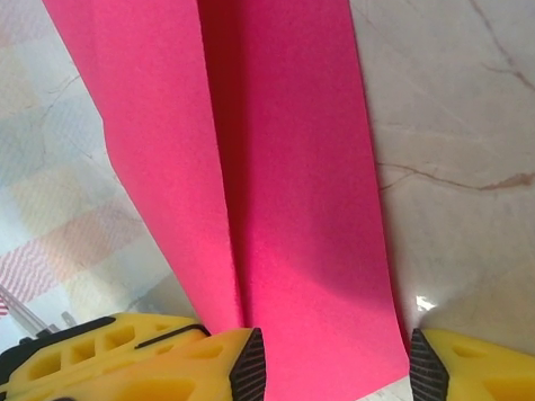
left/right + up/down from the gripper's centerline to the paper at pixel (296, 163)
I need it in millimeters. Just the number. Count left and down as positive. 8, -37
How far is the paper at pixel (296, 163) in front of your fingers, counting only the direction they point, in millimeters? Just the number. 12
